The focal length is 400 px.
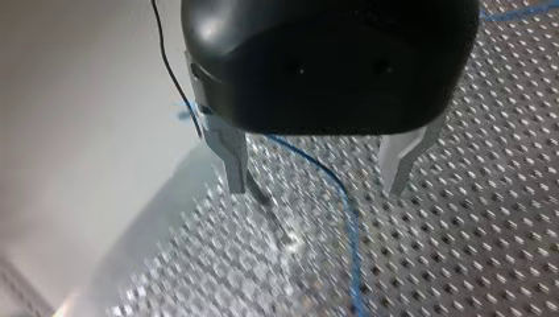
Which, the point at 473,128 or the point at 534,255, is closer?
the point at 534,255

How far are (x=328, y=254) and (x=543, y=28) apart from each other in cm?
35.8

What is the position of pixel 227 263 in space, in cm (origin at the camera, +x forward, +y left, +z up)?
(40.7, 5.8, -9.4)

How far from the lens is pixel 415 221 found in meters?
0.385

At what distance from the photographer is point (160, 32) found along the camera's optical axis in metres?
0.582

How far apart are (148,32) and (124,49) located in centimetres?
4.3

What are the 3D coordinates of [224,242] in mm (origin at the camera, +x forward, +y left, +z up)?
(418, 62, -74)

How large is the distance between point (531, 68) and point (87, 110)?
0.553m

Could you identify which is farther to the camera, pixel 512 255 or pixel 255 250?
pixel 255 250

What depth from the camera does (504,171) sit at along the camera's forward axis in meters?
0.390

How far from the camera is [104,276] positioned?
429 mm

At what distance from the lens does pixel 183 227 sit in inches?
17.17

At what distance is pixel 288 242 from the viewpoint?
40.3cm

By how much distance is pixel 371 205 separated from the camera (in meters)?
0.402

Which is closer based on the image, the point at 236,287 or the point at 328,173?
the point at 236,287

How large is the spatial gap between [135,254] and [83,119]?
22.4 centimetres

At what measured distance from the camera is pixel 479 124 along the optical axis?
419 mm

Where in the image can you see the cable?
(352,239)
